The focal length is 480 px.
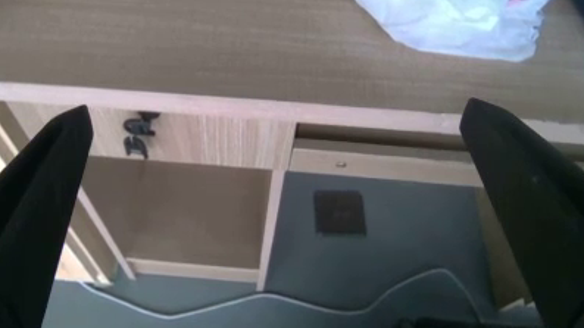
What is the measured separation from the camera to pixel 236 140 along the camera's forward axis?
19.27 inches

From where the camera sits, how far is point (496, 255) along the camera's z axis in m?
1.096

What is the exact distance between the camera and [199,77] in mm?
412

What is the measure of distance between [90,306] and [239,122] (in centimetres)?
72.1

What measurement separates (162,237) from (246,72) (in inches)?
23.83

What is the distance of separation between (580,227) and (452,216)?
1.129 m

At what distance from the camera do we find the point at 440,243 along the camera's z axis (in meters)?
1.135

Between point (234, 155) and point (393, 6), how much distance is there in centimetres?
21.3

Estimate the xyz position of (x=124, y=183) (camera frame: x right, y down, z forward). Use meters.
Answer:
(-0.306, 0.037, 0.859)

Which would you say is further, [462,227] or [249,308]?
[462,227]

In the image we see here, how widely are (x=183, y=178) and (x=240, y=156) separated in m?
0.522

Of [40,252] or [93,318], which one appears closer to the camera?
[40,252]

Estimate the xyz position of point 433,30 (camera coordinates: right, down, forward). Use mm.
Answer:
(119, -114, 427)

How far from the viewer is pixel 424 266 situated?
3.622ft

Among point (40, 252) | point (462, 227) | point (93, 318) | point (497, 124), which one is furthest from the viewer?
point (462, 227)

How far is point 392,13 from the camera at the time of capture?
0.439 metres

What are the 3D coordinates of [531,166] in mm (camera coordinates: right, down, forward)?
(49, 0, 108)

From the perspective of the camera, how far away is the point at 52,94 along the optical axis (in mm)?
399

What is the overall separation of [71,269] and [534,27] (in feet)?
2.676

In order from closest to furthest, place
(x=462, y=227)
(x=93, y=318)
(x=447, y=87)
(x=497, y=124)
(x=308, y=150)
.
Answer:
(x=497, y=124)
(x=447, y=87)
(x=308, y=150)
(x=93, y=318)
(x=462, y=227)

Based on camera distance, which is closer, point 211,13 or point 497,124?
point 497,124

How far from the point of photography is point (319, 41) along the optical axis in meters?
0.450

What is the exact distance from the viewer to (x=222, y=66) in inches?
16.58
